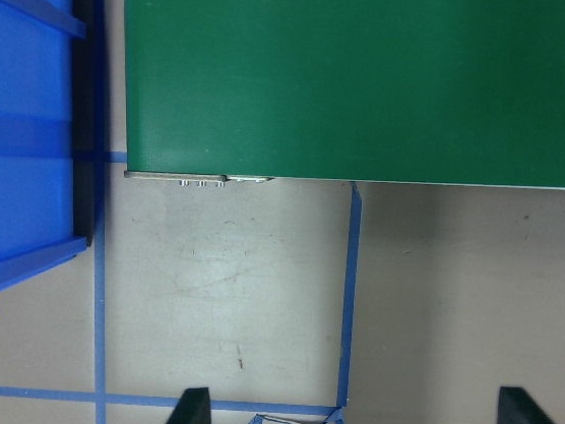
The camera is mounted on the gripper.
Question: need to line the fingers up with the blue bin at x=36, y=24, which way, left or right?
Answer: Left.

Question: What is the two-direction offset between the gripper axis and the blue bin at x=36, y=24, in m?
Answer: Left 0.231 meters and up 0.188 meters.

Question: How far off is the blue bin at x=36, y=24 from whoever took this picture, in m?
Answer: 0.356 meters.

